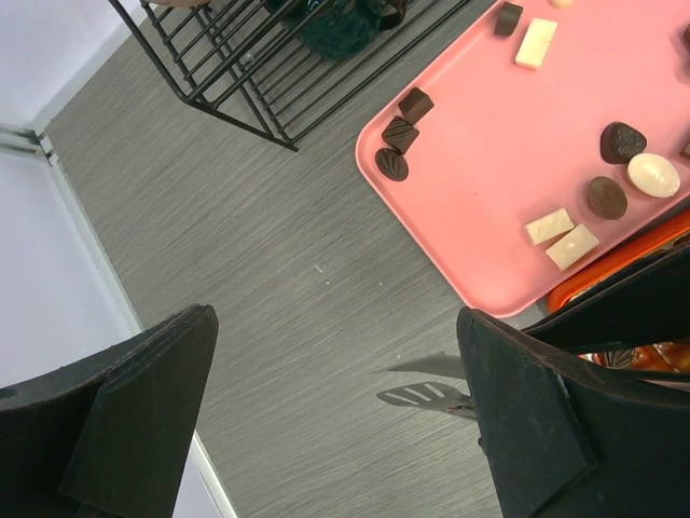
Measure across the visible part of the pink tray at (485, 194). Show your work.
Actual span ≈ 22.1 cm
Edges: (473, 22), (640, 230)
Span in the image = √((640 - 473)² + (230 - 22)²) = 267 px
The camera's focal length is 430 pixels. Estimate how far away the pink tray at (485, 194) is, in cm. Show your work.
Depth = focal length · actual span / span in the image = 430 · 22.1 / 267 = 35.6 cm
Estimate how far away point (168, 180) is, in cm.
49.5
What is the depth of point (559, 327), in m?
0.125
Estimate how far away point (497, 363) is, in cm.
11.4
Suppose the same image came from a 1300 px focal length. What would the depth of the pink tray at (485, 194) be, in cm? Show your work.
Depth = focal length · actual span / span in the image = 1300 · 22.1 / 267 = 107.6 cm
